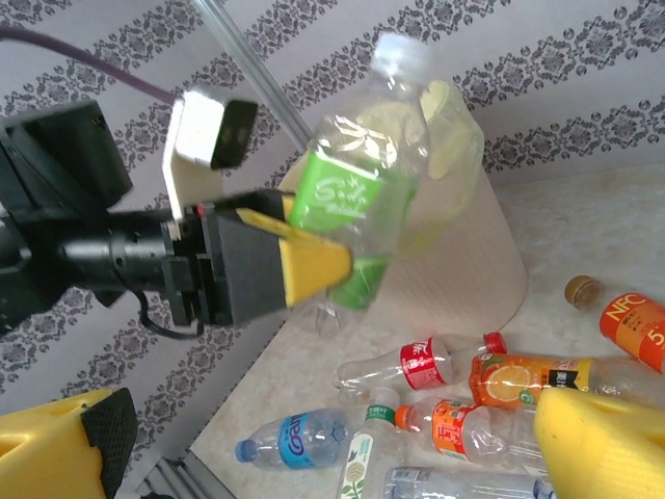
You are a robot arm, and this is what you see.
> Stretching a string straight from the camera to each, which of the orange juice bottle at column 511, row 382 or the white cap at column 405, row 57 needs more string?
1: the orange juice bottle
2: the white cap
1: the orange juice bottle
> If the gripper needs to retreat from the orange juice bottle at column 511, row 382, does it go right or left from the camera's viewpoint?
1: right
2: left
2: left
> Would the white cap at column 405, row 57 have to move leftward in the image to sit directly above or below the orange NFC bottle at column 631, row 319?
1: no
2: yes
1: no
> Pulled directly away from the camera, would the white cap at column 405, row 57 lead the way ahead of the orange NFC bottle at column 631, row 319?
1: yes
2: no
2: no
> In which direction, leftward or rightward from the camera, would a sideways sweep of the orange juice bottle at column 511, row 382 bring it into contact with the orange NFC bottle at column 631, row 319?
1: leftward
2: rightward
2: rightward
